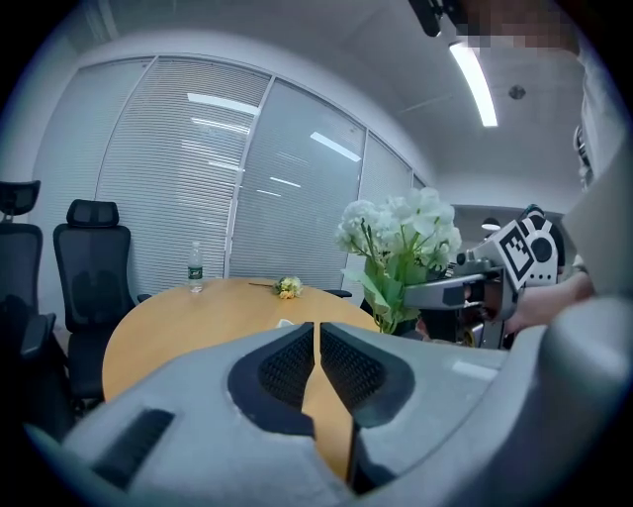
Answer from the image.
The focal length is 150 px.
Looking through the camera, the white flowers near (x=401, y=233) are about 14.2 centimeters away.
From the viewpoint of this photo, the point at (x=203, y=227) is 82.6 centimeters away.
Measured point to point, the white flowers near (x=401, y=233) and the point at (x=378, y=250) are 3.1 centimeters apart.
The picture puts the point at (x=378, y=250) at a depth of 15.9 centimeters.
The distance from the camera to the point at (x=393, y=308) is 14.9 centimeters.
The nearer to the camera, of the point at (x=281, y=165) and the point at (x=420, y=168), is the point at (x=281, y=165).
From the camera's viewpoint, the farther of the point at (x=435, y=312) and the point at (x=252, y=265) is the point at (x=252, y=265).
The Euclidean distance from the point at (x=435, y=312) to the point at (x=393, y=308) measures 6.9 centimeters.
